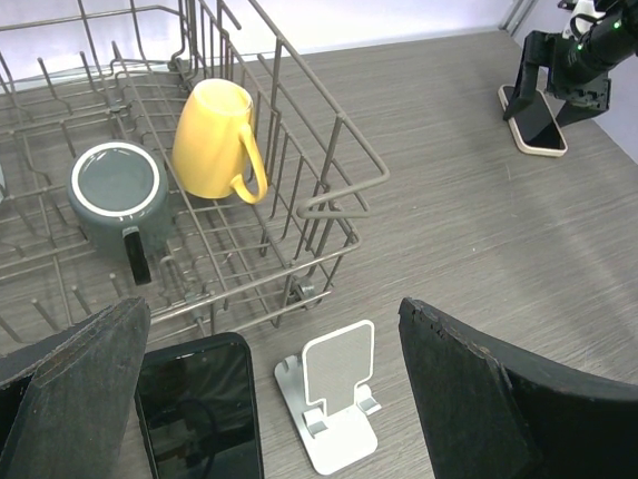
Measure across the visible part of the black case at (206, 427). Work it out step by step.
Physical size ≈ 7.6 cm
Opposite edges: (142, 435), (257, 421)
Size in pixels = √((257 - 142)² + (435 - 421)²) = 116 px
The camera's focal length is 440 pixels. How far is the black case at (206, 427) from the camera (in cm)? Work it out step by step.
Distance = focal length × physical size / size in pixels = 440 × 7.6 / 116 = 28.8 cm
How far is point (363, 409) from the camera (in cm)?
38.3
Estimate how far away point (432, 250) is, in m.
0.541
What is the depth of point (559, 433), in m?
0.065
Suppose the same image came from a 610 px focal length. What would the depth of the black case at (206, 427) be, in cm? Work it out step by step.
Distance = focal length × physical size / size in pixels = 610 × 7.6 / 116 = 40.0 cm
